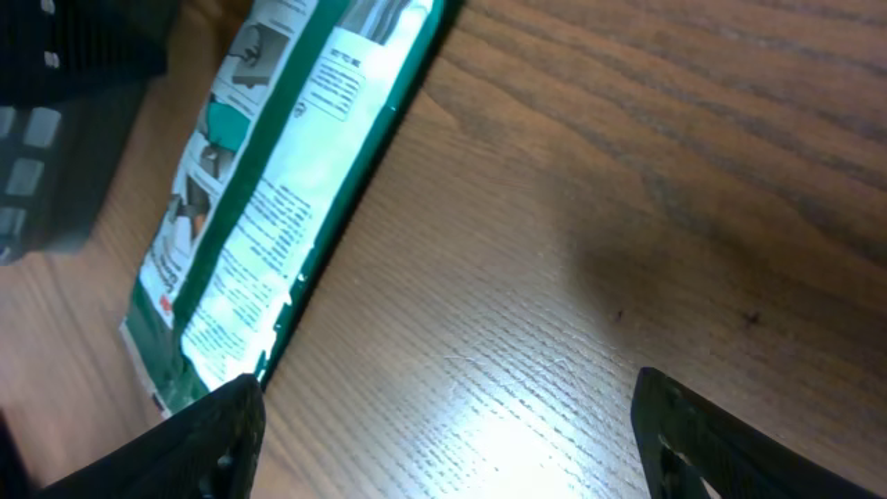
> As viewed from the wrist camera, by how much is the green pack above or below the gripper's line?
Approximately 2.4 inches up.
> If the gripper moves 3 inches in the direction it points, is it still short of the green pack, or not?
Yes
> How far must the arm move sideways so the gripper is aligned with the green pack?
I'd say 2.3 inches to the left.
